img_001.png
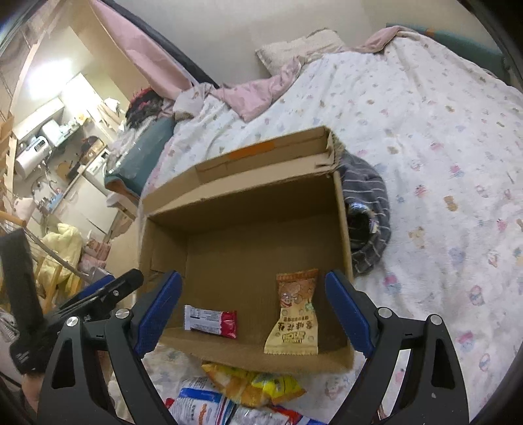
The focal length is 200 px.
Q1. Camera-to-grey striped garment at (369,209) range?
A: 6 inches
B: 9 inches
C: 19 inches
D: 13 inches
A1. B

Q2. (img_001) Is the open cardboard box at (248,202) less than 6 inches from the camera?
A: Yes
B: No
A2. B

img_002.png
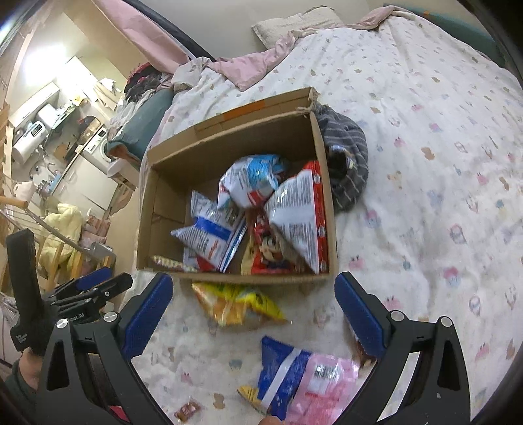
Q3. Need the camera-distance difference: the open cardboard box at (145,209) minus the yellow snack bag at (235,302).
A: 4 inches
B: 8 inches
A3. A

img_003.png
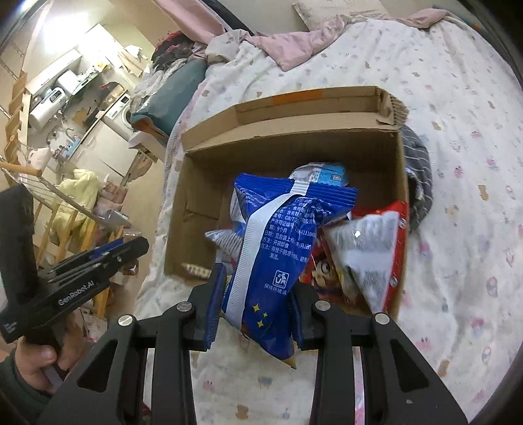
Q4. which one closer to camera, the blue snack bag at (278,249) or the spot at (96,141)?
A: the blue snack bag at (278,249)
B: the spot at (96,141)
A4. A

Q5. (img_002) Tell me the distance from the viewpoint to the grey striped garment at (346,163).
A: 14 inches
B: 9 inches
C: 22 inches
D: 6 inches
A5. B

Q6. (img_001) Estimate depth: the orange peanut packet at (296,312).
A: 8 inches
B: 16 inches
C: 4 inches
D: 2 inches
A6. A

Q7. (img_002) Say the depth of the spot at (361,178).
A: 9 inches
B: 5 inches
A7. A

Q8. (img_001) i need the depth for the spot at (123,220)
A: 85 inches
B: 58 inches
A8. A

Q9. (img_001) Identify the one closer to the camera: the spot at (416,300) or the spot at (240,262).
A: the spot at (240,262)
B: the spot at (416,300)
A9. B

